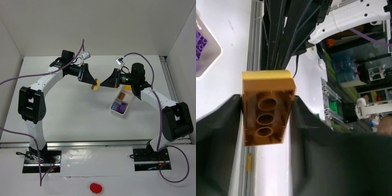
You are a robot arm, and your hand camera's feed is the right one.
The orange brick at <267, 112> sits 1.6 cm from the gripper's fingertips.
